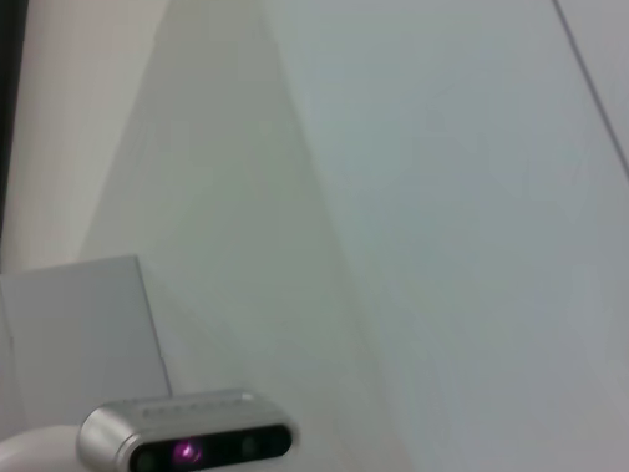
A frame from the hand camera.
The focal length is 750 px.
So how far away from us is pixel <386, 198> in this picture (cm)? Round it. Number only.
82
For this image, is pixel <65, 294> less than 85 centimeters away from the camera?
No
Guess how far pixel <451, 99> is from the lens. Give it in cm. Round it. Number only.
69
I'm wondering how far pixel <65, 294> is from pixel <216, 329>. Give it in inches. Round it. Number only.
26
